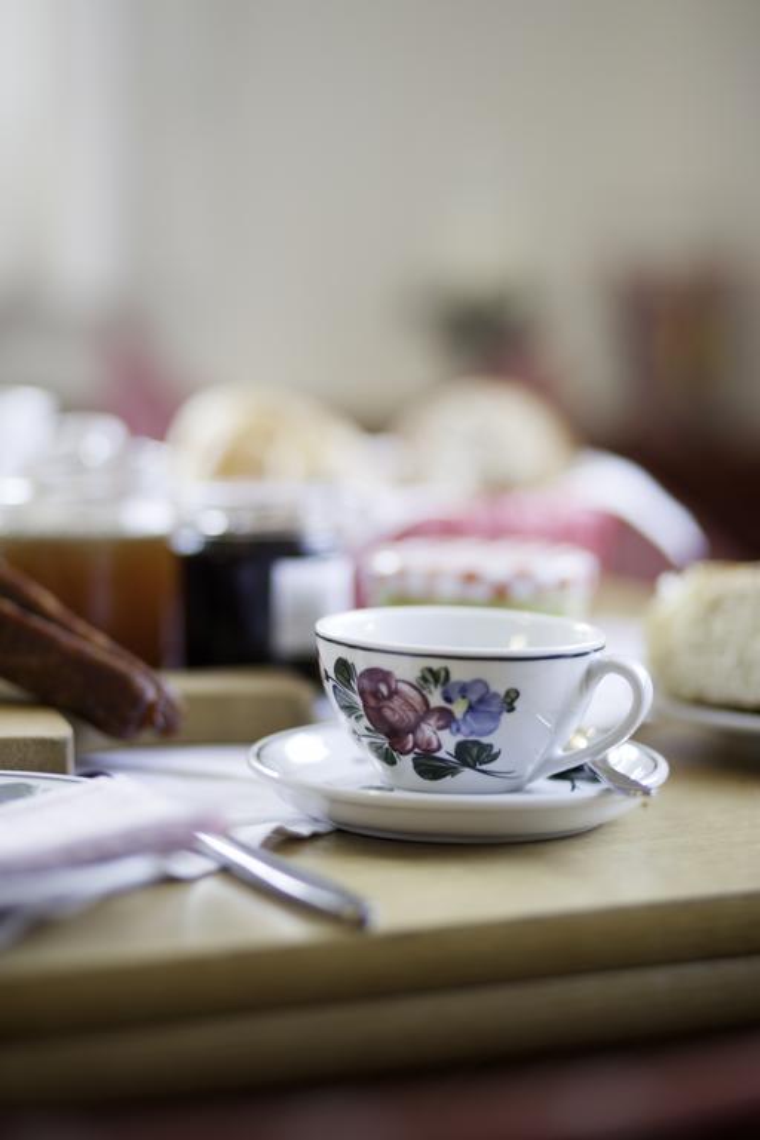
Measure the knife located at (284,879) to the white saucer located at (438,817), straight line.
Options: 6.9cm | 13.0cm
6.9cm
Give the depth of the white saucer located at (438,817) relative to the camera.
Options: 75.2cm | 284.2cm | 552.5cm | 146.2cm
75.2cm
Could you check which is nearer to the camera, the white napkin located at (211,788) or the knife?
Options: the knife | the white napkin
the knife
what is distance of the white teacup to the camera
Options: 47.4cm | 76.0cm
76.0cm
Compare the depth of point (405,573) and point (394,806); which is closer to the camera?
Options: point (405,573) | point (394,806)
point (394,806)
Can you tell how far point (397,929) is from the camera?
Options: 67.9cm | 41.5cm
67.9cm
Point (631,975) closer than 100cm to the lens?
Options: No | Yes
Yes
